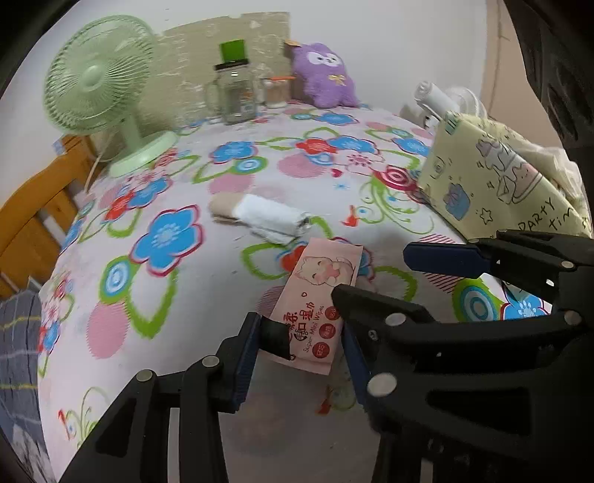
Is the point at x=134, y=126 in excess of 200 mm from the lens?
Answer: Yes.
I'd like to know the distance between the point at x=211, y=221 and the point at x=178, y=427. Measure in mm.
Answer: Roughly 175 mm.
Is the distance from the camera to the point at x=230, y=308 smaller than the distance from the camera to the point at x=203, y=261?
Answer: Yes.
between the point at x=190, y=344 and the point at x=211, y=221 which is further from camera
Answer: The point at x=211, y=221.
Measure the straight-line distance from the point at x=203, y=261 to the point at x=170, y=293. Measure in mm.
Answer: Roughly 38 mm.
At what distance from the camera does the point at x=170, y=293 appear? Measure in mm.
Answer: Roughly 156 mm.
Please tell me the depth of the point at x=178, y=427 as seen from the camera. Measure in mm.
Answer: Roughly 94 mm.
